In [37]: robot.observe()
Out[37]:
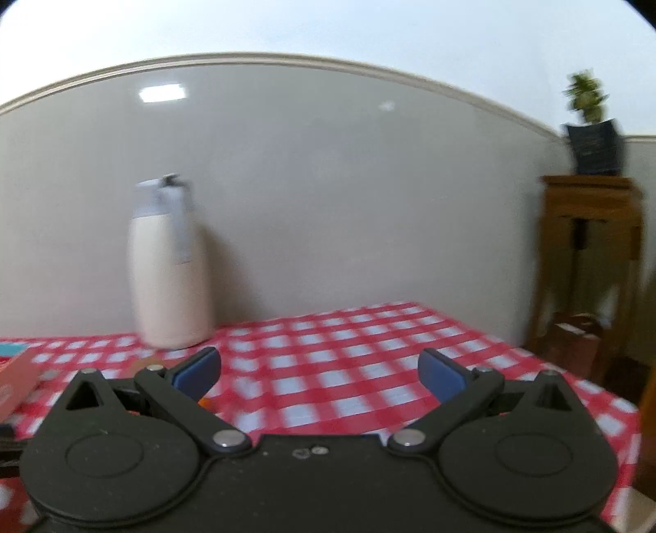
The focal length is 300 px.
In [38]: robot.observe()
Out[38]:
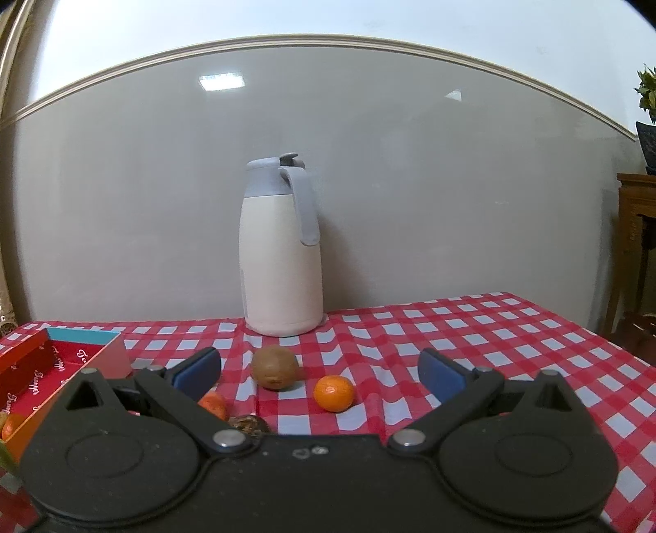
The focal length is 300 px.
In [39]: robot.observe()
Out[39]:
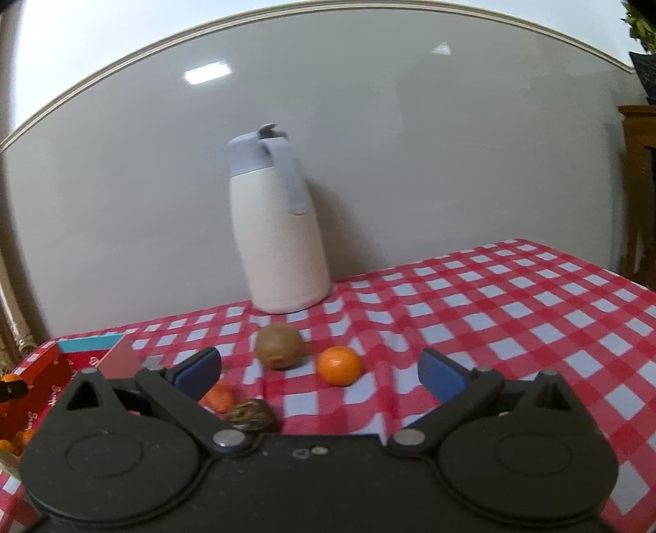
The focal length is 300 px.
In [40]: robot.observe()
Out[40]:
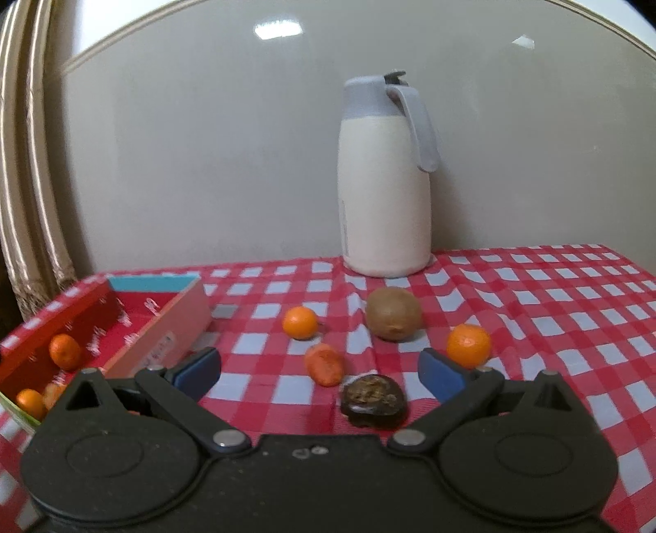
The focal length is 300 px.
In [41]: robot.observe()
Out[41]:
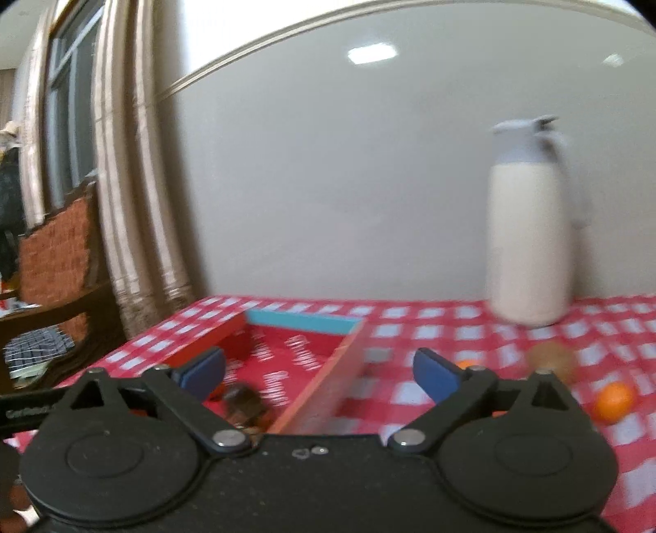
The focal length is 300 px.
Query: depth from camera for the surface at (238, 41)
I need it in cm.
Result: 50.6
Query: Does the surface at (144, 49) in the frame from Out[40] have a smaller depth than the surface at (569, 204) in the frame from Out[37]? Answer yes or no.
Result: Yes.
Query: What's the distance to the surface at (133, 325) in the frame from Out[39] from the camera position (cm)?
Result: 49.8
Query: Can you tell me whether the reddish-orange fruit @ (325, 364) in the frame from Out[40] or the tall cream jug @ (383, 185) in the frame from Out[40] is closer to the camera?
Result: reddish-orange fruit
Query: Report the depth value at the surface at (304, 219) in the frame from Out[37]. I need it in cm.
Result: 58.2
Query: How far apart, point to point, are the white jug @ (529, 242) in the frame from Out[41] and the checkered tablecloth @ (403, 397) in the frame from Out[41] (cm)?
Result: 23.0
